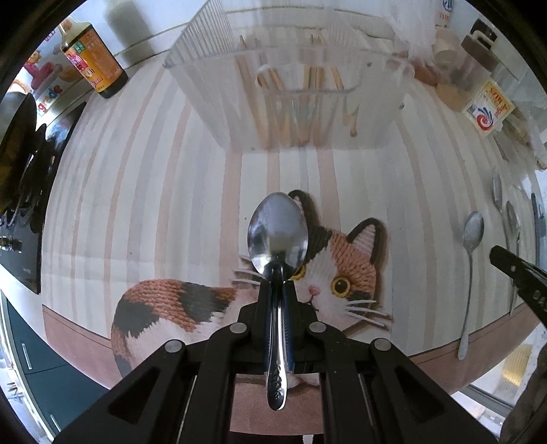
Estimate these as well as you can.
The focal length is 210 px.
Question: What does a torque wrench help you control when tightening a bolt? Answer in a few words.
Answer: How tightly it is turned

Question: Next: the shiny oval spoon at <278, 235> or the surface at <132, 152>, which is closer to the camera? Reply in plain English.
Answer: Looking at the shiny oval spoon at <278, 235> and the surface at <132, 152>, the camera sits closer to the shiny oval spoon at <278, 235>.

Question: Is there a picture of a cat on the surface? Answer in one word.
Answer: Yes

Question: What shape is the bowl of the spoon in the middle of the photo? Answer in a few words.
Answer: Oval

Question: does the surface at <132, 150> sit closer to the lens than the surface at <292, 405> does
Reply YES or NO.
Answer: NO.

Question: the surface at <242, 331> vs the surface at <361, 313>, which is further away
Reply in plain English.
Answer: When the surface at <242, 331> and the surface at <361, 313> are compared by camera distance, the farther is the surface at <361, 313>.

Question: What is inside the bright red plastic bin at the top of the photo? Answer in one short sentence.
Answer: The bin at the top is clear or whitish, not bright red, and some long thin items can be seen through it.

